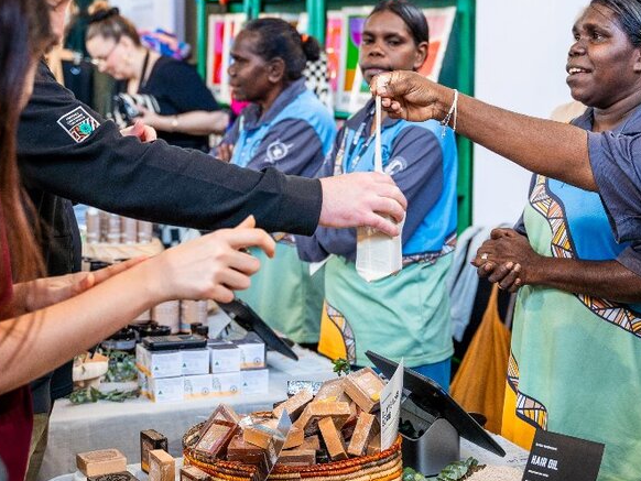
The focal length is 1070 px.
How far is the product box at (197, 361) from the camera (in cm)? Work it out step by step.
Endpoints: (181, 361), (210, 361)
True size ~ 7.4 cm
Apparent size = 210 - 181 = 29 px
Distance from the camera = focal length * true size / apparent size = 1070 * 7.4 / 29 = 273.0 cm
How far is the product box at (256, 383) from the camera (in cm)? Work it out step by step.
Endpoints: (240, 381), (268, 381)
True size ~ 7.5 cm
Apparent size = 268 - 240 = 28 px
Distance from the camera = focal length * true size / apparent size = 1070 * 7.5 / 28 = 286.6 cm
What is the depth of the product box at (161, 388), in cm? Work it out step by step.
Endpoints: (142, 389), (184, 388)
True size ~ 10.7 cm
Apparent size = sqrt((184 - 142)**2 + (389 - 388)**2) = 42 px
Distance from the camera = focal length * true size / apparent size = 1070 * 10.7 / 42 = 272.6 cm
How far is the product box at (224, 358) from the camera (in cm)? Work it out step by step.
Endpoints: (209, 358), (240, 358)
True size ~ 8.1 cm
Apparent size = 240 - 209 = 31 px
Distance from the camera = focal length * true size / apparent size = 1070 * 8.1 / 31 = 279.6 cm
